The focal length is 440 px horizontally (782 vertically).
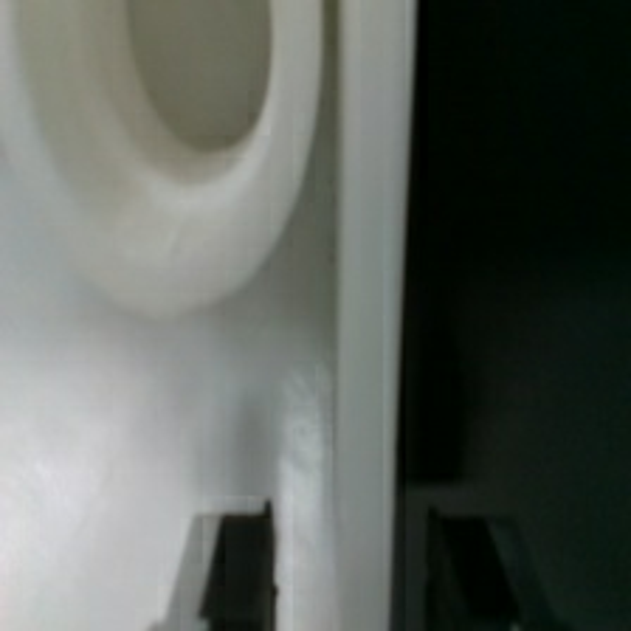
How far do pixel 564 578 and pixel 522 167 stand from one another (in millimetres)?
54

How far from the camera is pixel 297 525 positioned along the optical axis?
0.306 ft

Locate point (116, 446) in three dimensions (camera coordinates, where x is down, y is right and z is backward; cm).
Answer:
(1.5, -4.0, -8.8)

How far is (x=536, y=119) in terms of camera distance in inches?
2.96

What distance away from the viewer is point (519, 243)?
80 mm

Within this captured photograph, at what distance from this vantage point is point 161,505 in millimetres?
91

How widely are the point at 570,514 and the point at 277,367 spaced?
2.52 inches

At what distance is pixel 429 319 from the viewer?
8.1 cm

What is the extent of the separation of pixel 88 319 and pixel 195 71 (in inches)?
1.31

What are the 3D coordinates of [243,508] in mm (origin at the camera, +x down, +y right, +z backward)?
(23, -16, -92)

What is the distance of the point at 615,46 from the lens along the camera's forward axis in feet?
0.239

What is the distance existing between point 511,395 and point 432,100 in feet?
0.120

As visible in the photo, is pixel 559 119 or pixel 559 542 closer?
pixel 559 119

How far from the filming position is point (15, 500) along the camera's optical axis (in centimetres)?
9.0

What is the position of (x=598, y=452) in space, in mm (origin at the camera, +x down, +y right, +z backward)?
(16, 56, -90)

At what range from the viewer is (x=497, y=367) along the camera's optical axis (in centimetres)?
8.5

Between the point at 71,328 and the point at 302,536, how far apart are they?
5.0cm

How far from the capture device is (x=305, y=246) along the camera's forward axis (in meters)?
0.079

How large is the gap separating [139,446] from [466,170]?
6.8 centimetres
